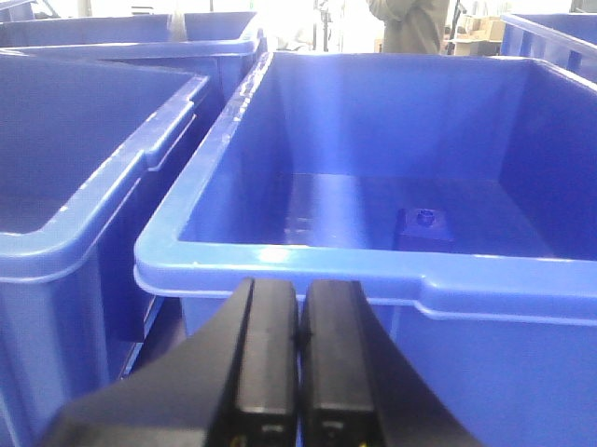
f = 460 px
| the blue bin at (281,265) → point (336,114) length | 456 mm |
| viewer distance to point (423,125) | 612 mm |
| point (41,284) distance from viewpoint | 206 mm |
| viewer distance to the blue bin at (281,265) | 188 mm |
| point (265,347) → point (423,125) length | 571 mm |
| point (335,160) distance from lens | 644 mm |
